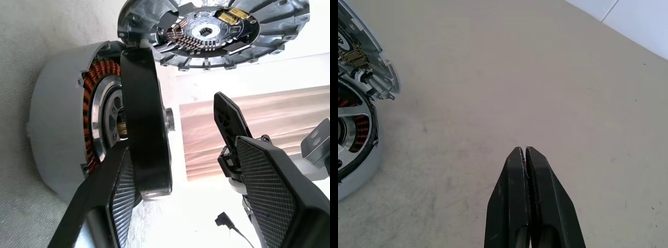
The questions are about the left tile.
- What's the grasp width for the rotor @ (147, 129)? Use cm. Leave out the unit.
= 1.5
- From the image, estimate how long the rotor @ (147, 129) really is. Use cm. Leave out the unit.
= 6.5
- How do the lid @ (216, 31) and the rotor @ (147, 129) compare, which is closer to the camera?
= rotor
- Estimate depth: the housing @ (59, 136). Use cm. Leave out the unit.
= 7.9
